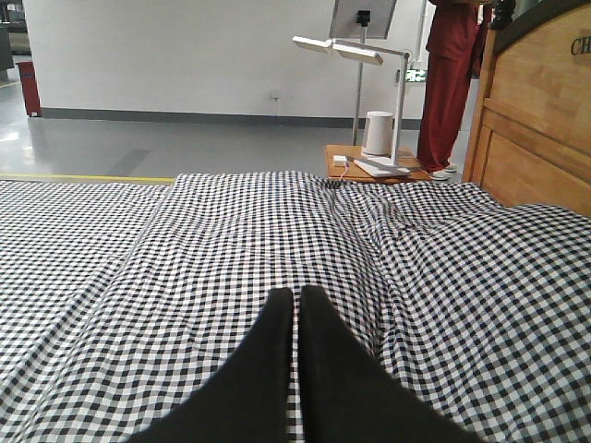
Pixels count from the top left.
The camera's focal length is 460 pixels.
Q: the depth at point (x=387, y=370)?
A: Its depth is about 28.1 in.
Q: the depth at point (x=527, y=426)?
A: Its depth is about 22.7 in.
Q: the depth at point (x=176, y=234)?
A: Its depth is about 43.1 in.
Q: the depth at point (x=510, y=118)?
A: Its depth is about 50.5 in.
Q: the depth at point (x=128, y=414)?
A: Its depth is about 22.5 in.
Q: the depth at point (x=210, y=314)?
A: Its depth is about 30.1 in.
